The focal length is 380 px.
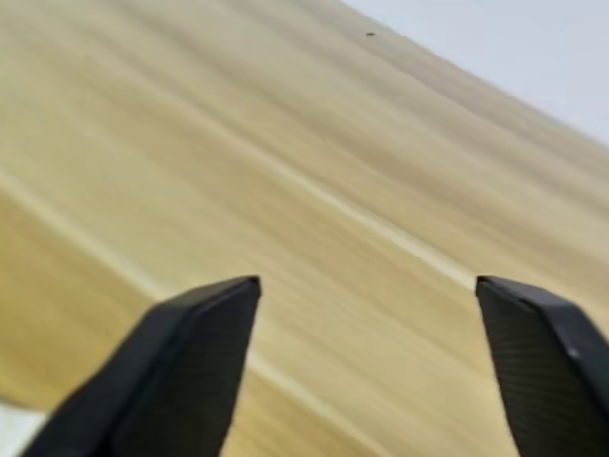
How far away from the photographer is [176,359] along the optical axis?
61mm

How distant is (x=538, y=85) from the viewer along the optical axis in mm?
405

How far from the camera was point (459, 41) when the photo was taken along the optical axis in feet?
1.420

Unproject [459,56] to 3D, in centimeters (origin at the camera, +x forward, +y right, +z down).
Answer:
(43.9, 17.7, -19.5)

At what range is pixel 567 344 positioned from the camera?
57mm

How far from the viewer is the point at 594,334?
0.197ft

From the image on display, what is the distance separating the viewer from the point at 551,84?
15.66 inches

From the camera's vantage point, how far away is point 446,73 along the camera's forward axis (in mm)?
427

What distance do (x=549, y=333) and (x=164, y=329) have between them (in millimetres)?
65

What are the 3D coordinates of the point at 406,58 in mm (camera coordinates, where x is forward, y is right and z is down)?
(429, 113, -188)

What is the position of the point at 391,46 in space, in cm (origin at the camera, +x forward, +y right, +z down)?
(43.7, 9.8, -20.2)

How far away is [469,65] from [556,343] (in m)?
0.455

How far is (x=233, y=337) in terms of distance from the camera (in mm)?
85

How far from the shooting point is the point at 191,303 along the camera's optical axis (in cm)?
7.2
